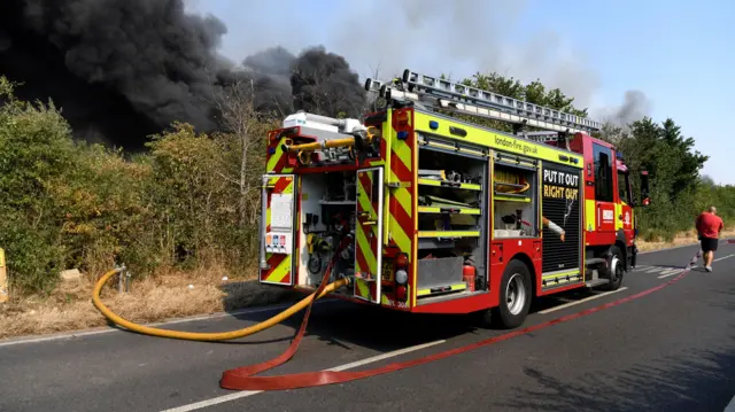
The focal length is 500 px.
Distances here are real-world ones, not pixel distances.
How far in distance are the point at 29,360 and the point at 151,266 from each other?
4.52 meters

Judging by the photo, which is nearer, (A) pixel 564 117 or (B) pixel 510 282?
(B) pixel 510 282

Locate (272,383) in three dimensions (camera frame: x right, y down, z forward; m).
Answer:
(-0.79, 1.49, 4.22)

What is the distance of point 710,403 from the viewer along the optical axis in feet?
13.4

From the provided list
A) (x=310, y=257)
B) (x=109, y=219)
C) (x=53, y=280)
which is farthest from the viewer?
(x=109, y=219)

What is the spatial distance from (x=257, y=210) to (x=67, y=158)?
3997 millimetres

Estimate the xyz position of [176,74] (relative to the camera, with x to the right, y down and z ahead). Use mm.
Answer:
(-10180, -7031, 26844)

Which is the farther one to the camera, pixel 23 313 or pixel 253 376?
pixel 23 313

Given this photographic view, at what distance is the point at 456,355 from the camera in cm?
534

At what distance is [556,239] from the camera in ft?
24.9

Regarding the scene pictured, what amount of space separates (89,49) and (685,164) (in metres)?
34.6

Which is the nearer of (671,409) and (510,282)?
(671,409)

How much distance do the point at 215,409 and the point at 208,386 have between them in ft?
1.79

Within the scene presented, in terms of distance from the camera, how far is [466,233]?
6.00 m

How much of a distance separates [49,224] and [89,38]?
60.2ft

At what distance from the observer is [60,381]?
4.34m

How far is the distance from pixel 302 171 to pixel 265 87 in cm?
2171

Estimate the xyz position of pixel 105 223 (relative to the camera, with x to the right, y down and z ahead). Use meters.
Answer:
(-4.83, 0.32, 9.28)

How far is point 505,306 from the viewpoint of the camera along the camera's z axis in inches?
253

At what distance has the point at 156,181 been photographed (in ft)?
35.1

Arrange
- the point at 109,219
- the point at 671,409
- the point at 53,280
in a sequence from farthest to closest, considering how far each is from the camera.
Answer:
the point at 109,219, the point at 53,280, the point at 671,409

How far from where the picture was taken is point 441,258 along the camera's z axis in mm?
5641

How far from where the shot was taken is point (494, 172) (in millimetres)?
6375
